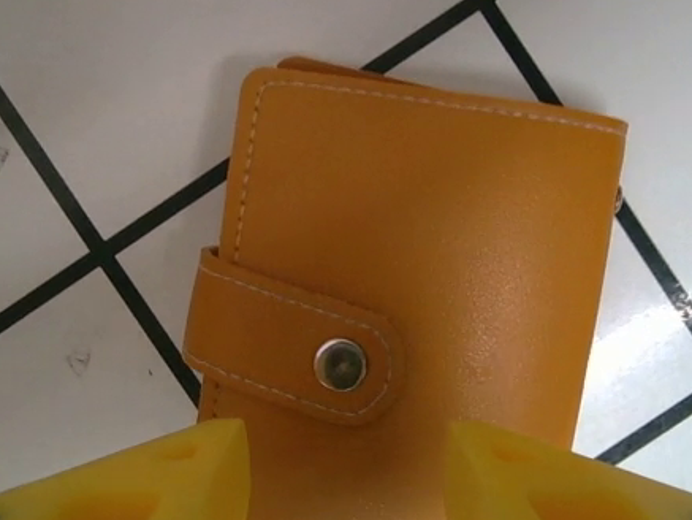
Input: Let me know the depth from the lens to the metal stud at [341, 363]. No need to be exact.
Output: Looking through the camera, the metal stud at [341, 363] is about 12 centimetres away.
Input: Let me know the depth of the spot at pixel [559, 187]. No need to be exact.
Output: Looking through the camera, the spot at pixel [559, 187] is about 12 centimetres away.
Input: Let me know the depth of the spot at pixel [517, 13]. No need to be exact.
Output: Looking through the camera, the spot at pixel [517, 13] is about 13 centimetres away.
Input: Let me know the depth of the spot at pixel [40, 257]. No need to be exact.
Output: Looking through the camera, the spot at pixel [40, 257] is about 14 centimetres away.
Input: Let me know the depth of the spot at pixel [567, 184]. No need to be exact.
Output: Looking through the camera, the spot at pixel [567, 184] is about 12 centimetres away.
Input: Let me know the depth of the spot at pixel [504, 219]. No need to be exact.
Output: Looking through the camera, the spot at pixel [504, 219] is about 12 centimetres away.
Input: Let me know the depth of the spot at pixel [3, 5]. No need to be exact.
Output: The scene depth at the spot at pixel [3, 5] is 13 centimetres.
